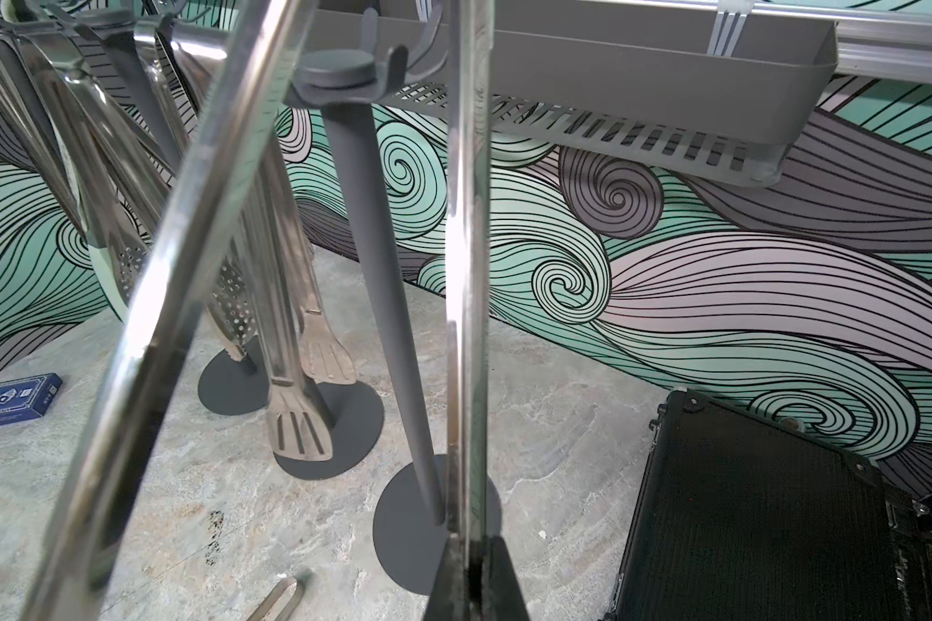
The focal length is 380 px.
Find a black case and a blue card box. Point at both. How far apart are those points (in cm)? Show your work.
Black case: pixel (775, 575), depth ≈ 34.4 cm
Blue card box: pixel (19, 400), depth ≈ 51.0 cm
Gap across the image ≈ 88.3 cm
Depth gap = 51.0 - 34.4 = 16.6 cm
Straight-line distance = √(gap across the image² + depth gap²) = √(88.3² + 16.6²) = 89.8 cm
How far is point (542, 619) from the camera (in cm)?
36.9
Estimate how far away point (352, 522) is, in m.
0.428
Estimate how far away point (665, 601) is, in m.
0.330
